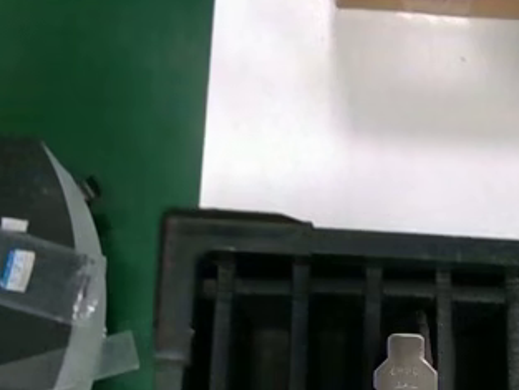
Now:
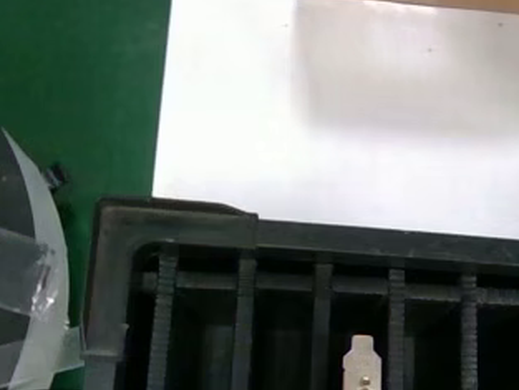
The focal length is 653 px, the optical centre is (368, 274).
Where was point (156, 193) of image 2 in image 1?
[206, 203]
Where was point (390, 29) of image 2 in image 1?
[424, 39]
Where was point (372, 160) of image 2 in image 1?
[410, 167]
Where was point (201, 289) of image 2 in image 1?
[257, 295]
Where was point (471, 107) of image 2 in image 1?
[505, 113]
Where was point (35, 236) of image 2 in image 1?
[75, 247]
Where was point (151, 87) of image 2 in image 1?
[181, 99]
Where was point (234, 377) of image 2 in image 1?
[292, 378]
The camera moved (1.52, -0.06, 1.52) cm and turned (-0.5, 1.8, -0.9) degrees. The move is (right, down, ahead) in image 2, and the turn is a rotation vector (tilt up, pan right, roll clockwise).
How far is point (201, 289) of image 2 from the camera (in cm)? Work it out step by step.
Same point in image 1: (257, 295)
Lens distortion: small
With the camera's turn undone = (257, 295) rotated by (0.5, -1.8, 0.9) degrees = (236, 287)
Shift in x = 236 - 201 = 35 px
Pixels from centre = 236 - 368 = -132 px
Depth = (focal length * move right - pixels from centre * move ahead) / shift = (653 * 1.52 - (-132) * 1.52) / 35 = (992.56 - (-200.64)) / 35 = 1193.2 / 35 = 34.1 cm
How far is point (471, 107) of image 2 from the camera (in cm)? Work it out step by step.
Same point in image 1: (505, 113)
Lens distortion: small
With the camera's turn undone = (505, 113) rotated by (0.5, -1.8, 0.9) degrees = (487, 110)
Shift in x = 487 - 471 = 16 px
Pixels from centre = 487 - 368 = 119 px
Depth = (focal length * move right - pixels from centre * move ahead) / shift = (653 * 1.52 - 119 * 1.52) / 16 = (992.56 - 180.88) / 16 = 811.68 / 16 = 50.7 cm
